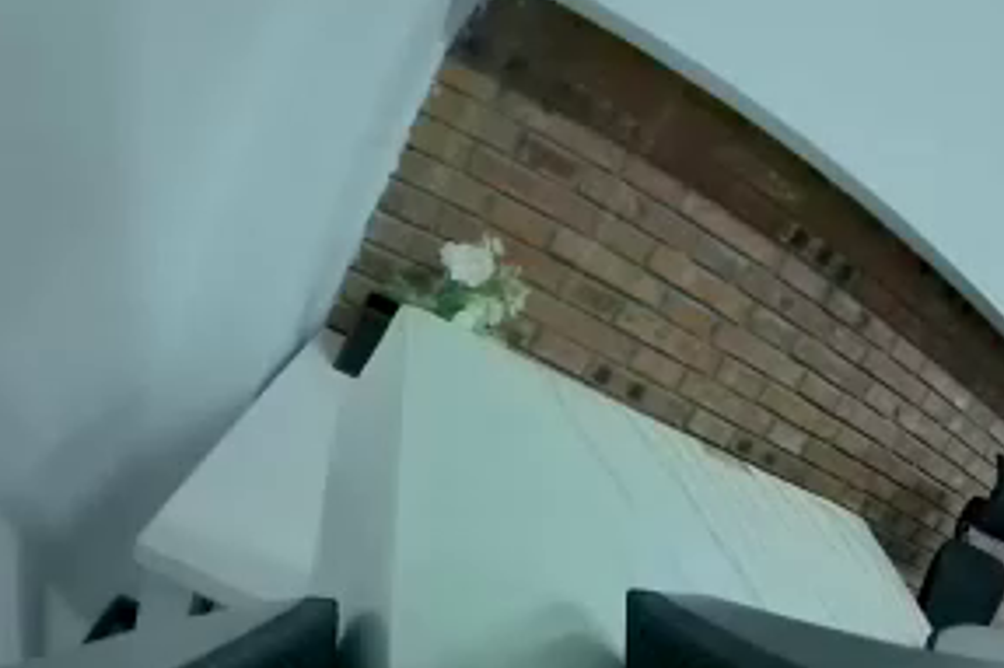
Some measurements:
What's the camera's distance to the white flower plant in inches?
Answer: 31.9 inches
